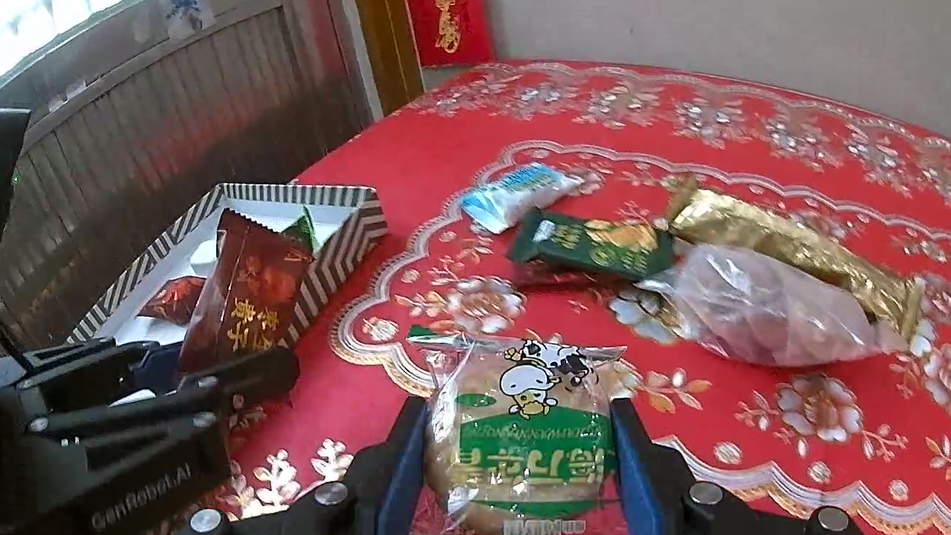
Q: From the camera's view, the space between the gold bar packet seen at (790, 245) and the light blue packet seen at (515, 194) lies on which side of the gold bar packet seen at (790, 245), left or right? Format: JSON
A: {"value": "left"}
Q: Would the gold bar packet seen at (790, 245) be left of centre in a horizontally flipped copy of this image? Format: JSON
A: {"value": "yes"}
